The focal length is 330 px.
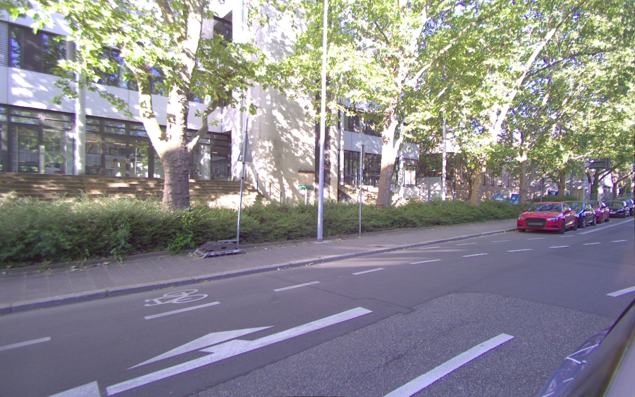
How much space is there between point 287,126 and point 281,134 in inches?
26.1

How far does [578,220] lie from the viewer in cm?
1640

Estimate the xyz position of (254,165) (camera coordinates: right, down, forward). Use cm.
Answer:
(-340, -161, 1913)

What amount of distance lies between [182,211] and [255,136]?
11483 mm

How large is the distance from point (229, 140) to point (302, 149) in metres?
5.72

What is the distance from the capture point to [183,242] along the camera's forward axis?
25.8ft

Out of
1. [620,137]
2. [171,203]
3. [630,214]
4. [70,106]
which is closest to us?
[171,203]

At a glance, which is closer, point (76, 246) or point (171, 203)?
point (76, 246)

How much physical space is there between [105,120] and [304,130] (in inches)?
522

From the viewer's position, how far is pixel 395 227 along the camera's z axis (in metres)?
13.6

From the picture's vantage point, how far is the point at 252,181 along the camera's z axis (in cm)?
1917

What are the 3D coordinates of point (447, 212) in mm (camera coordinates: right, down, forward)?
(6928, 884, 16924)

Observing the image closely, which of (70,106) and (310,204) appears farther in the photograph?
(70,106)

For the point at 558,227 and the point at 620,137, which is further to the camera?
the point at 620,137

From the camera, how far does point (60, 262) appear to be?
6420mm

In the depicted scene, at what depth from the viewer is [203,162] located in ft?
73.7

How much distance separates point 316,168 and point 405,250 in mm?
12247

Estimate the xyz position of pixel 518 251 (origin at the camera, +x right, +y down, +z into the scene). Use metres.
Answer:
(5.82, 1.55, 9.31)

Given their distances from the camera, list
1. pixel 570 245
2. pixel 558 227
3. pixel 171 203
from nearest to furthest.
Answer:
pixel 171 203 < pixel 570 245 < pixel 558 227

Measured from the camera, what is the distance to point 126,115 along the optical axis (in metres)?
10.8

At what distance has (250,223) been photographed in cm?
948

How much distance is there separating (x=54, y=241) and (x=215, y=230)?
10.9 feet

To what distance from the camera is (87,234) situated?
6.81m
